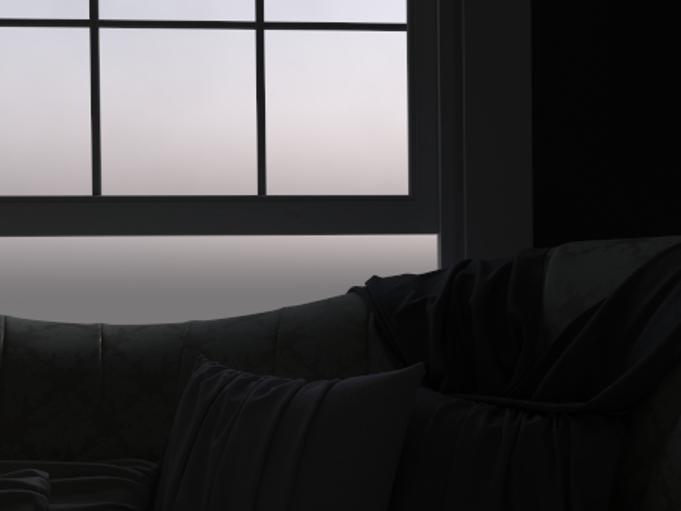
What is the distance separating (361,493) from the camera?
8.08 ft

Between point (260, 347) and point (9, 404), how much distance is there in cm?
54

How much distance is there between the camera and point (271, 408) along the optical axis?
8.43ft

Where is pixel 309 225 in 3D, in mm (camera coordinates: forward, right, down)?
(3512, -81, -78)

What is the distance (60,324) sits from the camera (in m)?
3.04

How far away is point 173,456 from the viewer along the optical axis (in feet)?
8.73

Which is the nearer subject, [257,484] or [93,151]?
[257,484]

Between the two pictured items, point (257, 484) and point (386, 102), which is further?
point (386, 102)

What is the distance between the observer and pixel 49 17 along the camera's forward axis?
3.54 metres

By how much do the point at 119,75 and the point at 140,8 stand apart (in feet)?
0.60

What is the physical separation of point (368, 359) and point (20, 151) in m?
1.21

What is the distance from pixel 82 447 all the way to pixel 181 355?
29 centimetres

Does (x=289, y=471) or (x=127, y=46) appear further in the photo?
(x=127, y=46)

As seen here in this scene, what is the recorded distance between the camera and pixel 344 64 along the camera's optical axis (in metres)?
3.56

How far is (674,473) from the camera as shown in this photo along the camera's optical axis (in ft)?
7.58

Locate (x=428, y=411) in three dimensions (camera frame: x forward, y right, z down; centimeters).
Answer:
(261, 17, 31)

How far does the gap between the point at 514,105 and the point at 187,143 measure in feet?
2.85

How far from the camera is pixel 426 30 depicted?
11.6ft

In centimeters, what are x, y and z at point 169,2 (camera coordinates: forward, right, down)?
(355, -45, -66)

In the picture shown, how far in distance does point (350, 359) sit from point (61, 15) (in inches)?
51.7

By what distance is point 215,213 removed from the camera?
3506mm
